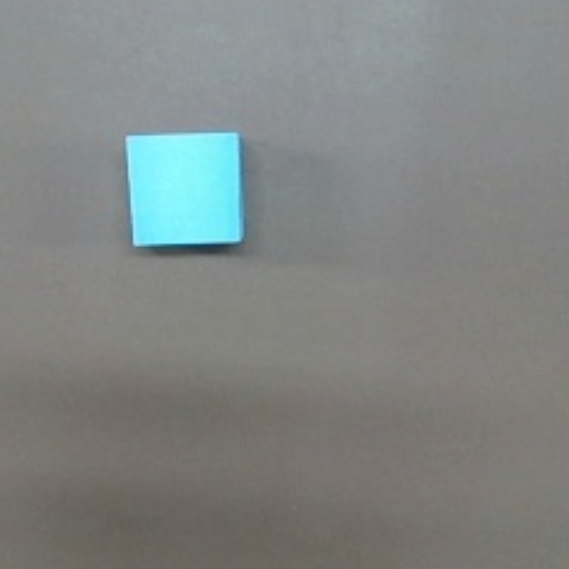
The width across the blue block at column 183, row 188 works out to 63 mm.
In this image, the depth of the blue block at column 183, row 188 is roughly 533 mm.
